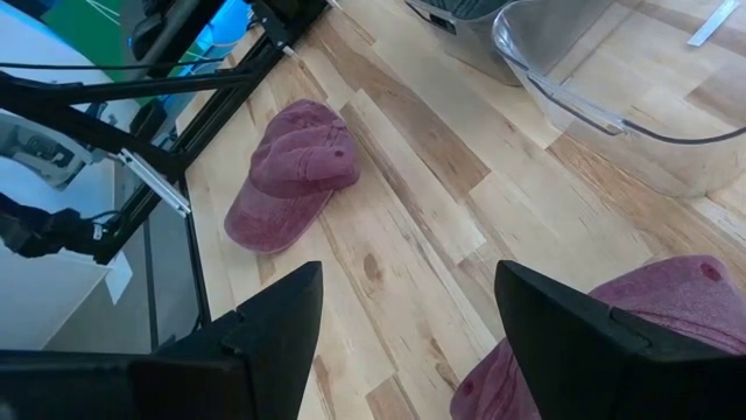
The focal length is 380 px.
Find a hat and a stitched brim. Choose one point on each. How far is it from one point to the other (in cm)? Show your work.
Hat: pixel (304, 158), depth ≈ 41.8 cm
Stitched brim: pixel (268, 221), depth ≈ 45.9 cm
Offset in the image plane ≈ 8.8 cm
Depth offset = 45.9 − 41.8 = 4.1 cm
Straight-line distance = √(offset in the image plane² + depth offset²) = √(8.8² + 4.1²) = 9.7 cm
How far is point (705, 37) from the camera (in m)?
0.287
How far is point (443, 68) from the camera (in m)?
0.430
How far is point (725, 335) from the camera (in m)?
0.164
